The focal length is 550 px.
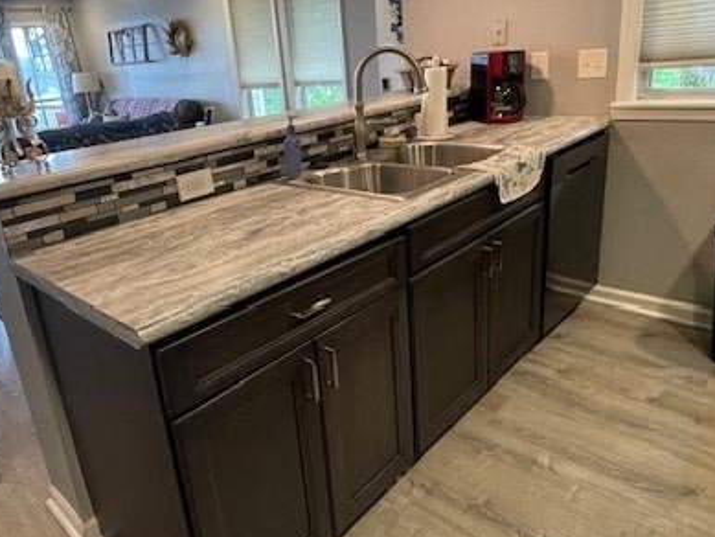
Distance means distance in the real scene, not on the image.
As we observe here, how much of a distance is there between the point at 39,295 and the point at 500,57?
213cm

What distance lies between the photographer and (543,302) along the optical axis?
7.86 feet

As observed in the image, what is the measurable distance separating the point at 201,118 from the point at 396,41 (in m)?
2.84

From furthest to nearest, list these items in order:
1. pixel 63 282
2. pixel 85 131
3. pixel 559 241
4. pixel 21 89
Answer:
pixel 85 131
pixel 559 241
pixel 21 89
pixel 63 282

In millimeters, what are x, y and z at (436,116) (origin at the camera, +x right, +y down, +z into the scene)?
(332, -654, 2340)

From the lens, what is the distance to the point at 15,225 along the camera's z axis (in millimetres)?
1327

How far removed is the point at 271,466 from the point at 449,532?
0.65m

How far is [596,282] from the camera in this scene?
113 inches

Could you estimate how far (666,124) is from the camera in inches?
95.5

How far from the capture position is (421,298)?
164 cm

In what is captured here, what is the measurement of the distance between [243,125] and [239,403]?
112 cm

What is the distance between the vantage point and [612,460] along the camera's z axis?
6.16 ft

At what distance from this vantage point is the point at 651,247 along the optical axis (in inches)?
104

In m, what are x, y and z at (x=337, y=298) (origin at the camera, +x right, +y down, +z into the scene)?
(-0.05, 0.07, 1.36)

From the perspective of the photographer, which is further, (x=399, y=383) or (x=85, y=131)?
(x=85, y=131)

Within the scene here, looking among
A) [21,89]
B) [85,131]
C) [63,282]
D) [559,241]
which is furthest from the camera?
[85,131]

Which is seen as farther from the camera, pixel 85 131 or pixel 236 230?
pixel 85 131

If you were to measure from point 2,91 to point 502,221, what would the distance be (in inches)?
62.2

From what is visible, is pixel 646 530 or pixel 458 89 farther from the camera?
pixel 458 89

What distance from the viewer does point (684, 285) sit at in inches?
103

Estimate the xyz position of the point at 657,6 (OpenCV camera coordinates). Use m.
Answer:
(1.25, -1.11, 2.33)

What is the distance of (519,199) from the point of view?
6.63 ft

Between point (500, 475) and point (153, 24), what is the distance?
6950mm
